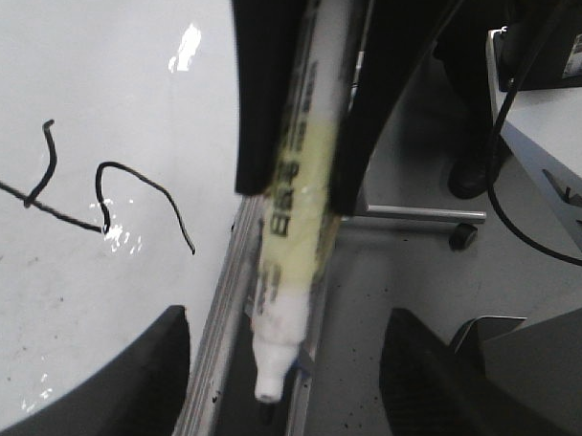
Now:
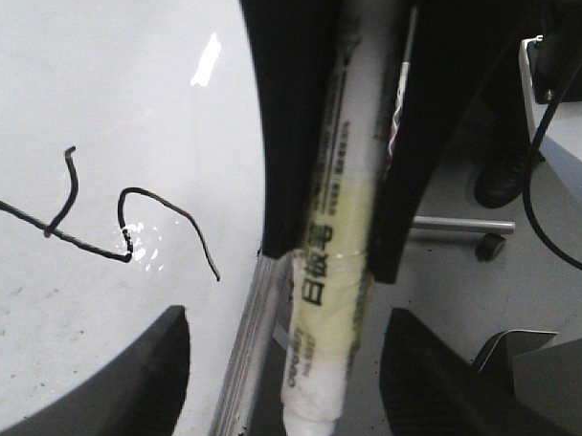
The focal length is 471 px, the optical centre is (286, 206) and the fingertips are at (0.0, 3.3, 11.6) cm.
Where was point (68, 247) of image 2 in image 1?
[47, 217]
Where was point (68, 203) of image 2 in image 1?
[47, 174]
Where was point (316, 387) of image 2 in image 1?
[281, 312]
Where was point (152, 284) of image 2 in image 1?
[130, 255]
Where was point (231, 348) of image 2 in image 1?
[205, 317]
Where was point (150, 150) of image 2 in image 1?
[128, 127]
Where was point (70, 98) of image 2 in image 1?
[49, 74]
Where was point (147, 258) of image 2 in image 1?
[125, 231]
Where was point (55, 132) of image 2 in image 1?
[34, 105]
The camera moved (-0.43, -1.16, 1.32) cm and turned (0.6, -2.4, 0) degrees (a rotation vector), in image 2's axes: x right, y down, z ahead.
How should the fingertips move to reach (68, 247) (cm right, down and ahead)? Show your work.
Same point in image 1: (47, 217)
Lens distortion: small
Without the rotation = (47, 217) rotated by (-0.6, 2.4, 0) degrees = (71, 222)
Shift in y = 222 - 247 = -25 px
Pixels from centre = 222 - 206 = 16 px
Depth = (focal length * move down - pixels from centre * move ahead) / shift = (471 * (-1.16) - 16 * 1.32) / (-25) = (-546.36 - 21.12) / (-25) = -567.48 / (-25) = 22.7 cm
Right of the camera = (x - centre x) * depth / focal length = (68 - 286) * 22.7 / 471 = -10.5 cm
Down from the camera = (y - centre y) * depth / focal length = (247 - 206) * 22.7 / 471 = 2.0 cm
Offset = (right, down, depth) - fingertips = (-10.5, 2.0, 22.7) - (0.0, 3.3, 11.6) = (-10.5, -1.3, 11.1) cm
Would closing now pinch that exact spot? no
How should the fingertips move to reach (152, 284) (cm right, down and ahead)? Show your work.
Same point in image 1: (130, 255)
Lens distortion: small
Without the rotation = (130, 255) rotated by (-0.6, 2.4, 0) degrees = (151, 259)
Shift in y = 259 - 284 = -25 px
Pixels from centre = 259 - 206 = 53 px
Depth = (focal length * move down - pixels from centre * move ahead) / shift = (471 * (-1.16) - 53 * 1.32) / (-25) = (-546.36 - 69.96) / (-25) = -616.32 / (-25) = 24.7 cm
Right of the camera = (x - centre x) * depth / focal length = (152 - 286) * 24.7 / 471 = -7.0 cm
Down from the camera = (y - centre y) * depth / focal length = (284 - 206) * 24.7 / 471 = 4.1 cm
Offset = (right, down, depth) - fingertips = (-7.0, 4.1, 24.7) - (0.0, 3.3, 11.6) = (-7.0, 0.8, 13.1) cm
Would closing now pinch that exact spot? no
